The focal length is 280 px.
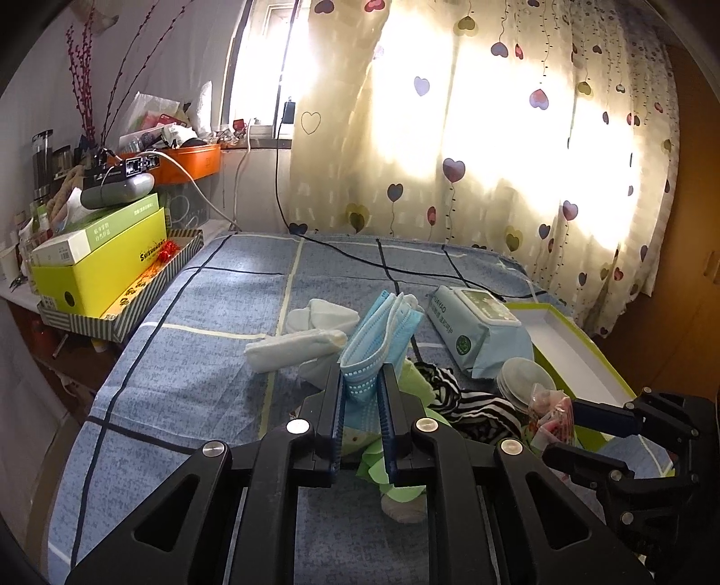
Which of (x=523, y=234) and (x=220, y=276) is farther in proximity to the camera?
(x=523, y=234)

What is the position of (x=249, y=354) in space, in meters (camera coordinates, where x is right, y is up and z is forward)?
(-0.105, -0.051, 0.249)

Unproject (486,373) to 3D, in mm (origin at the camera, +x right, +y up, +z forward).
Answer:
(142, -79, 276)

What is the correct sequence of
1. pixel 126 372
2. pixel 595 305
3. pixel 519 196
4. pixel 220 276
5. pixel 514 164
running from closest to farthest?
pixel 126 372, pixel 220 276, pixel 514 164, pixel 519 196, pixel 595 305

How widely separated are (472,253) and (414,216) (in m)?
0.174

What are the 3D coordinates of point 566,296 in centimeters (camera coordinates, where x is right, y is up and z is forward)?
(75.1, 1.9, 78.9)

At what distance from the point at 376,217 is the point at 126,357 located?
583 mm

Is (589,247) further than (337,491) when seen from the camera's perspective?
Yes

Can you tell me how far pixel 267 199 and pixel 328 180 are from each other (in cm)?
19.2

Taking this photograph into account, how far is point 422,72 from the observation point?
0.454 metres

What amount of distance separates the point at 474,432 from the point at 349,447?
0.117 metres

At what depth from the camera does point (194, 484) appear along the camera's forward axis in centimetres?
5.2

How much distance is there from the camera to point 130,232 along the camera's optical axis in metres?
0.333

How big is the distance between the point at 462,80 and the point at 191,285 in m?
0.760

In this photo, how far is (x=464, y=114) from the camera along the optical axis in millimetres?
548

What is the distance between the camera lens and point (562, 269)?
0.768 metres

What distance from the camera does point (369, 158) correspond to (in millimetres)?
565

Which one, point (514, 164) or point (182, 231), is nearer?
point (182, 231)

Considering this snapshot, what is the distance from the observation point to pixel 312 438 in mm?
77

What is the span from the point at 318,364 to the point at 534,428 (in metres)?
0.184

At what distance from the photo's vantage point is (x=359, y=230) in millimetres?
661

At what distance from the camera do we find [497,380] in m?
0.241

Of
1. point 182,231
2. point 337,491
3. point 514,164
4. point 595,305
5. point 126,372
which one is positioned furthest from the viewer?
point 595,305
